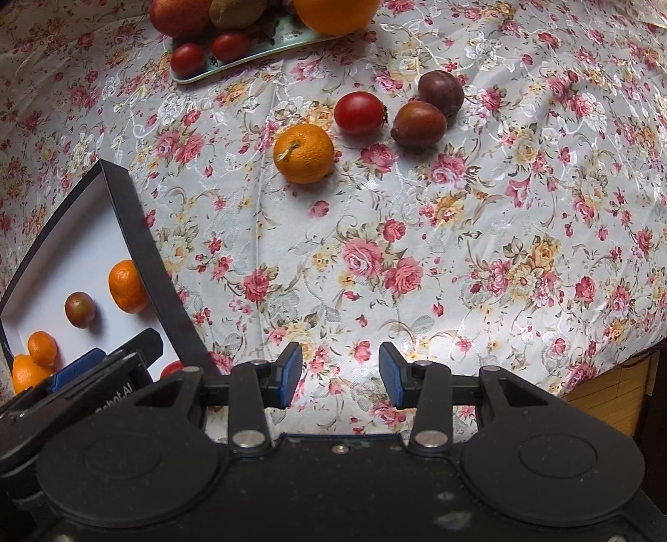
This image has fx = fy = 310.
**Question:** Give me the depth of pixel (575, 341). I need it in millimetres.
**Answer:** about 194 mm

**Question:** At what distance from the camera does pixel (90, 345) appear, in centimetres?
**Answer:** about 23.3 cm

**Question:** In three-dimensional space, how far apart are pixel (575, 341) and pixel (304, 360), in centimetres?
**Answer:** about 21.5 cm

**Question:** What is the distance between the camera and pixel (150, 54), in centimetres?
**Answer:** about 22.7 cm

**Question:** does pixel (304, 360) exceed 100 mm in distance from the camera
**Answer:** yes

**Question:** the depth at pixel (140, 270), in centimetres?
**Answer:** about 18.8 cm

